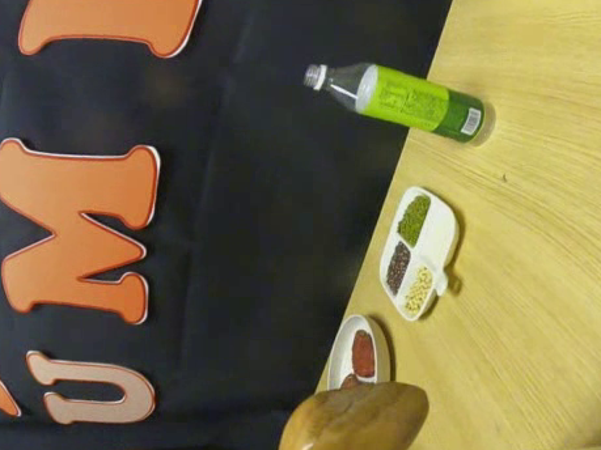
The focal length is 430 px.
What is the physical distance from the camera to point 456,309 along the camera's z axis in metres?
0.447

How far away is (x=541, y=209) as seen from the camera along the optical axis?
1.117 ft

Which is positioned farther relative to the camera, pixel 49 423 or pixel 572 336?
pixel 49 423

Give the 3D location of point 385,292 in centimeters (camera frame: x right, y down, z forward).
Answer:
(13.5, 11.9, 64.6)

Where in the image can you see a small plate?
(363, 353)

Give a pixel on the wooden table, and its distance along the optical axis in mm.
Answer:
(600, 247), 262 mm

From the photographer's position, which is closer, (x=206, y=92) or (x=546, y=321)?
(x=546, y=321)

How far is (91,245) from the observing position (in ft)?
2.241

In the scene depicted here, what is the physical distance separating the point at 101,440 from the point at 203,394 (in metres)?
0.424

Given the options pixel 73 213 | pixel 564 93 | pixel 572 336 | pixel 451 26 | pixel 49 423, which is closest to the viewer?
pixel 572 336

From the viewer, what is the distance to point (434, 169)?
0.564 meters

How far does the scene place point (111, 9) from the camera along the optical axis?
536 mm

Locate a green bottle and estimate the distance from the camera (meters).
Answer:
(405,100), 0.396 meters

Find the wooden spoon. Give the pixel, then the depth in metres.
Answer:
(346, 449), 0.085 metres

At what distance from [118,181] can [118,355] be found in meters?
0.425

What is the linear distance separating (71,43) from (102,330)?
621 mm

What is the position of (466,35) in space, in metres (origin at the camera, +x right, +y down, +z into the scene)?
(0.226, -0.317, 0.509)

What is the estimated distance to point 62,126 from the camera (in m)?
0.599

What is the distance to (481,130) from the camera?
41.9 centimetres

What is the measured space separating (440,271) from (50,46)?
27.94 inches

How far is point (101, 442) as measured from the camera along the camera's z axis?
0.939 metres
